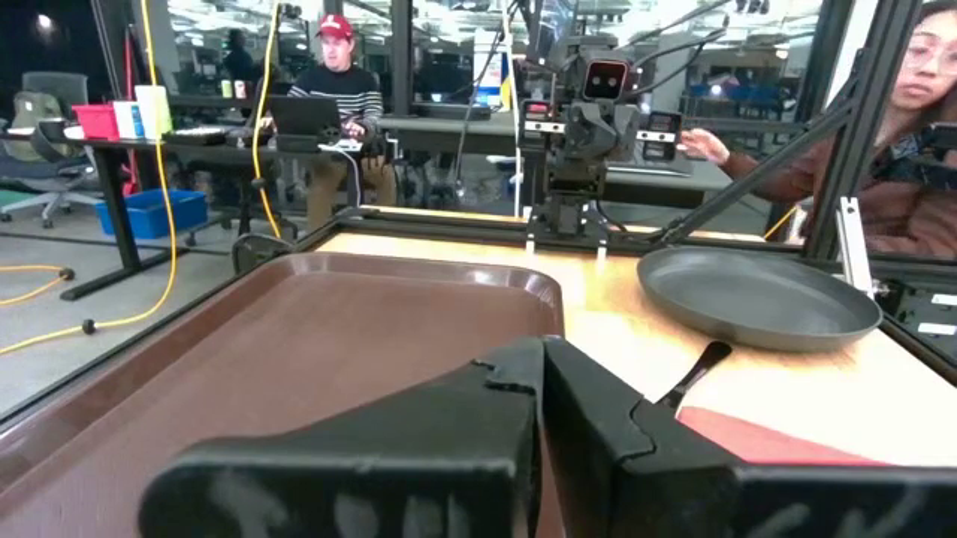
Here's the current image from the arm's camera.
Compared with panning right, does panning the camera left carry more or less chance of the red napkin at x=755, y=443 blocking the middle of the view?
Answer:
less
If you covered the half of the photo that doesn't show the part of the red napkin at x=755, y=443, which half would stay visible, right or left?
Answer:
right
